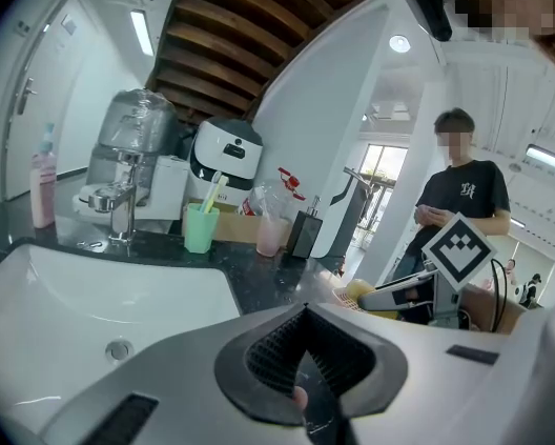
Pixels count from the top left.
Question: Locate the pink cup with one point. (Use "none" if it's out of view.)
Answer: (x=272, y=236)

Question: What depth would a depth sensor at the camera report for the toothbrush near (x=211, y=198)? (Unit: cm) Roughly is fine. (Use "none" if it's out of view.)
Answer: The z-distance from the camera to the toothbrush near (x=211, y=198) is 35 cm.

